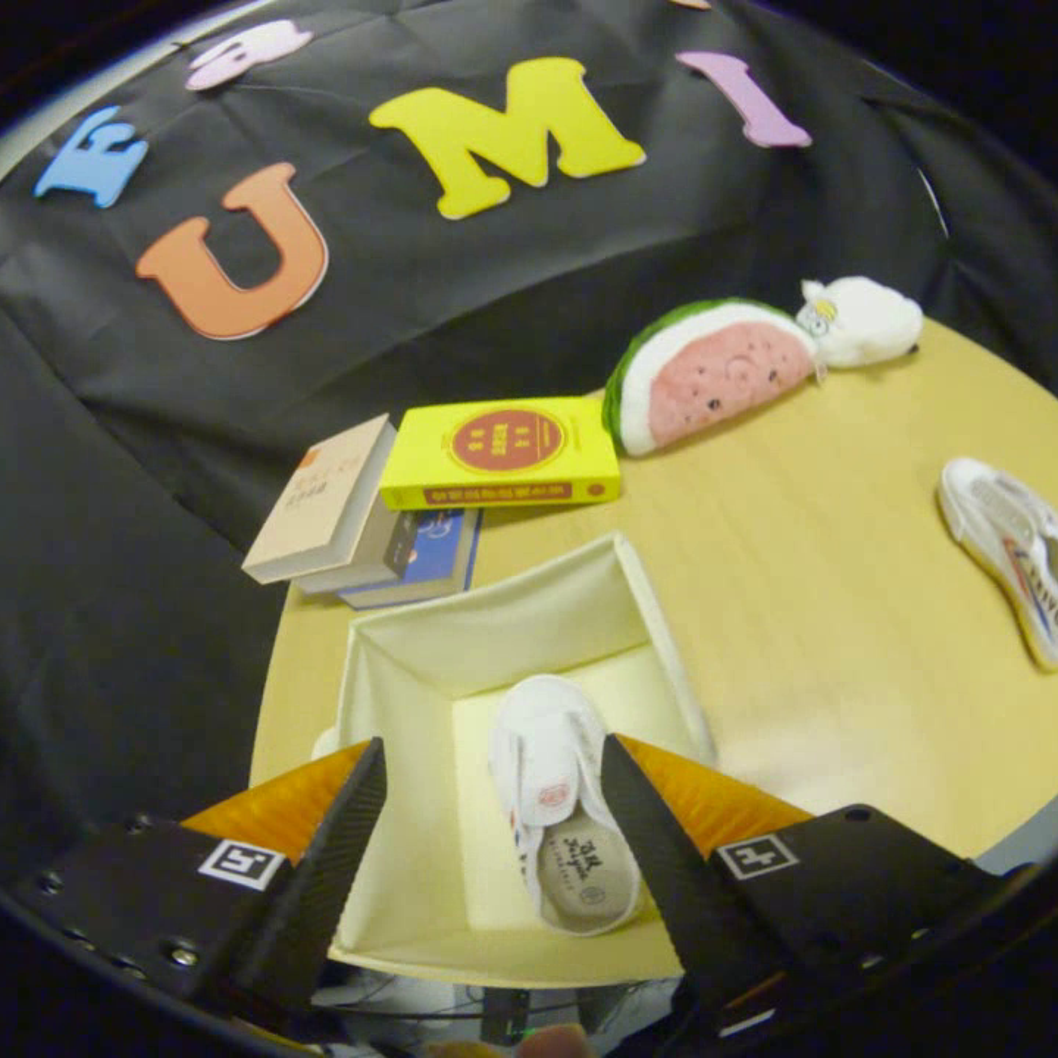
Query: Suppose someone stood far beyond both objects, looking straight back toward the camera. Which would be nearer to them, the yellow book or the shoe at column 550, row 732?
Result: the yellow book
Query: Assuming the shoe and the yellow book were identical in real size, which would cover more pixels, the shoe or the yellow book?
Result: the shoe
